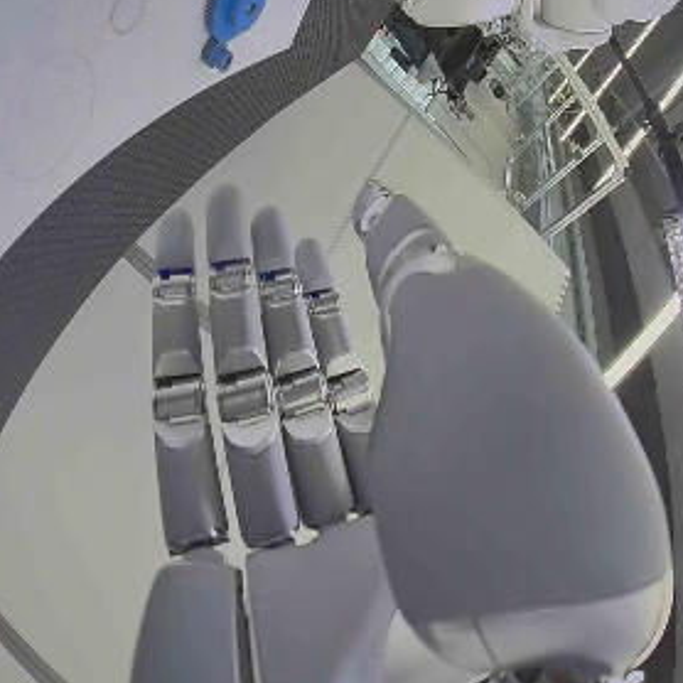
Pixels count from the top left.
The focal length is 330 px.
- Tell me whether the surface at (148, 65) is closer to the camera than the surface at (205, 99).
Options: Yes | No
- Yes
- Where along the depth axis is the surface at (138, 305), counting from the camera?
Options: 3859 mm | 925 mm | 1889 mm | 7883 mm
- 925 mm
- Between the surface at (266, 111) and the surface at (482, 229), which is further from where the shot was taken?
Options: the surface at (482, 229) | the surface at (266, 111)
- the surface at (482, 229)
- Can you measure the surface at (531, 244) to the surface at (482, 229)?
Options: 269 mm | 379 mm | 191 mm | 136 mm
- 269 mm
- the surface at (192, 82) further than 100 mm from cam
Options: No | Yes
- Yes
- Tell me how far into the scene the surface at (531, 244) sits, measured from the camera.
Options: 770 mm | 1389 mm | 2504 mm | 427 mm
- 1389 mm
